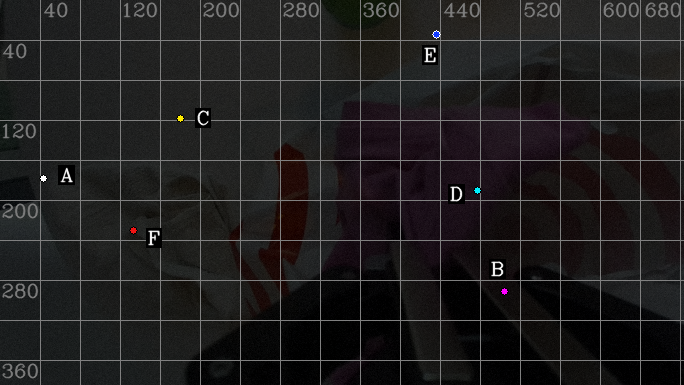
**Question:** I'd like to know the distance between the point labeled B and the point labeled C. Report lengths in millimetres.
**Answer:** 458 mm

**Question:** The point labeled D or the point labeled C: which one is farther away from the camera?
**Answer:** The point labeled C

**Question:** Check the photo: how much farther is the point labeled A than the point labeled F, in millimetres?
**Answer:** 90 mm

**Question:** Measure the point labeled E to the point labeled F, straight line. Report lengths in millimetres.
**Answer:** 401 mm

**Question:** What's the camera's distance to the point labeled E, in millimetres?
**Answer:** 381 mm

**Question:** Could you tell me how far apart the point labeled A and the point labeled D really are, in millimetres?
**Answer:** 631 mm

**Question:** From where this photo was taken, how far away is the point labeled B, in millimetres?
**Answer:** 105 mm

